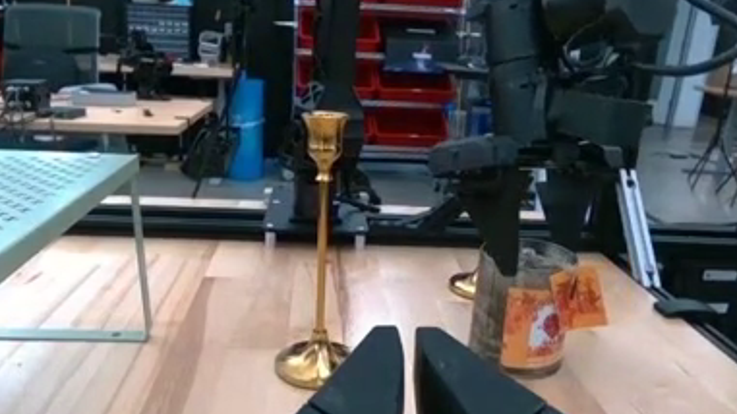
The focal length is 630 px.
Q: Need to know the nearer one: the spot at pixel (254,113) or the spot at pixel (310,236).
A: The spot at pixel (310,236) is closest.
Q: how far away is the spot at pixel (204,138) from the spot at pixel (331,68)
A: It's about 236.6 cm.
Q: Is the spot at pixel (204,138) located more distant from the camera compared to the spot at pixel (660,2)?
A: yes
Q: From the camera, how far is the spot at pixel (331,68)?
A: Looks like 67.2 cm.
Q: ok so the spot at pixel (33,213) and the spot at pixel (304,395), which one is further away from the camera in this shot
A: The spot at pixel (304,395) is the farther one.
Q: What is the distance between the spot at pixel (33,213) and the spot at pixel (310,236), measured point to point?
A: About 45.9 cm.
Q: how far between the spot at pixel (304,395) and the spot at pixel (660,2)
A: They're about 35.2 cm apart.
